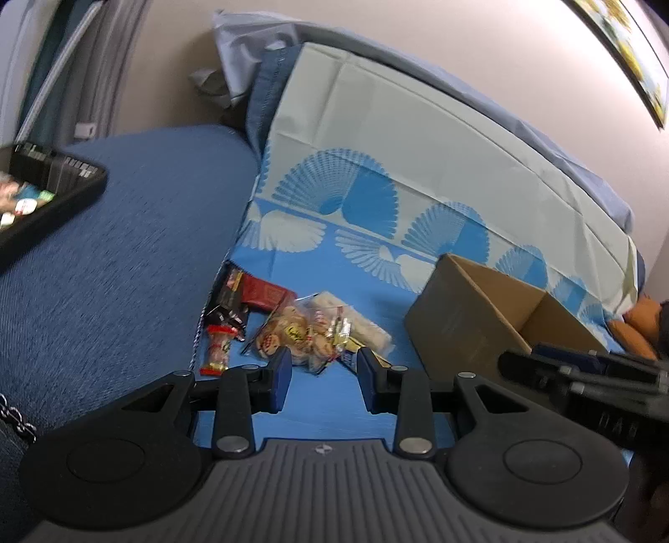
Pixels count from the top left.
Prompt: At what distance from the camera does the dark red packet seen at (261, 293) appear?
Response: About 0.38 m.

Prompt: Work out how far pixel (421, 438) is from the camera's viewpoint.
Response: About 0.06 m.

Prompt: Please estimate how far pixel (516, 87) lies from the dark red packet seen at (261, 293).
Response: About 0.99 m.

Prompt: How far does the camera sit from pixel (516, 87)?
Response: About 0.71 m.

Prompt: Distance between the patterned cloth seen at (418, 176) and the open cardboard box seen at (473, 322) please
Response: About 0.44 m.

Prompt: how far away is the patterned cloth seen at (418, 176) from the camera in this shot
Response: About 0.66 m.

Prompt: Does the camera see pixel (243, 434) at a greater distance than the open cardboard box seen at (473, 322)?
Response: Nope.

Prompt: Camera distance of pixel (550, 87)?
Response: About 0.71 m.

